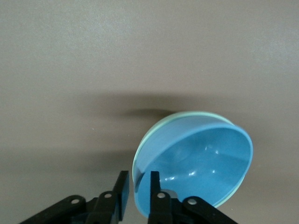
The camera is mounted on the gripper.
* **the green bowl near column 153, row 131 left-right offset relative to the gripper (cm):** 1.3 right
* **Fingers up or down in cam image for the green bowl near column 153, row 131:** up
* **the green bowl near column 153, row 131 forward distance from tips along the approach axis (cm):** 3.3
